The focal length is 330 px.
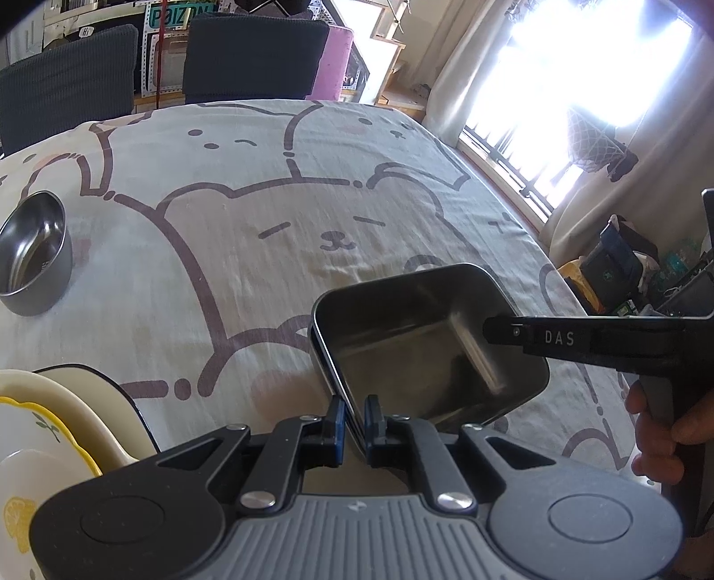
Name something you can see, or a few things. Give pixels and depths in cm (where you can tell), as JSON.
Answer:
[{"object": "tablecloth", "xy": [250, 223], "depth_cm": 28.7}, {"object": "rectangular steel tray", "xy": [415, 344], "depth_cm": 23.3}, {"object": "round steel bowl", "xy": [33, 256]}]

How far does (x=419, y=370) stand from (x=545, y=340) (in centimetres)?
9.6

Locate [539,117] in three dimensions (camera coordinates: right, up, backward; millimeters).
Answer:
(1384, 1573, -1865)

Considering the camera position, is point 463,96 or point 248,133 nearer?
point 248,133

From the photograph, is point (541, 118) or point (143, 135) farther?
point (541, 118)

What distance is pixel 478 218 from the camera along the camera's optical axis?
1.361ft

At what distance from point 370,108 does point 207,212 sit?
1.365ft

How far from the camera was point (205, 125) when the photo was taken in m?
0.356

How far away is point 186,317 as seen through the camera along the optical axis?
222 mm

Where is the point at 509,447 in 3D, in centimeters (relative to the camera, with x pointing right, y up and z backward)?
(4.2, -3.3, -7.9)

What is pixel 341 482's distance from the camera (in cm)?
19.7

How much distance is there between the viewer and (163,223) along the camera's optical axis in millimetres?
258

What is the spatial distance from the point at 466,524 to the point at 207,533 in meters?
0.047

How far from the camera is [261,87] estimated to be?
74.5 centimetres

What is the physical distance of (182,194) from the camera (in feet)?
0.924

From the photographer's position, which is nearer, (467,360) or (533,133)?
(467,360)

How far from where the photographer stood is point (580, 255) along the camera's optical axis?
1.758m

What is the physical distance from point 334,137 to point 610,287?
5.390 ft
